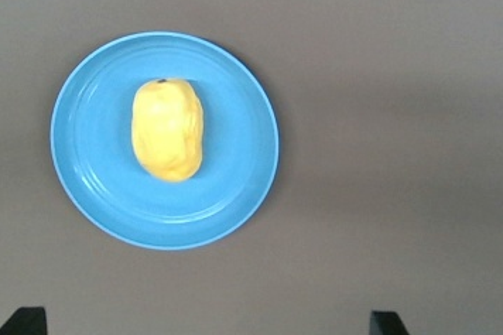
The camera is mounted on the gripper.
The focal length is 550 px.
**Question:** Should the camera pan left to bring the potato to the centre of the shot?
A: yes
B: no
**Answer:** A: yes

**Question:** Someone who gets it right says the potato is on which side of the gripper in the camera view, right or left?
A: right
B: left
**Answer:** B: left

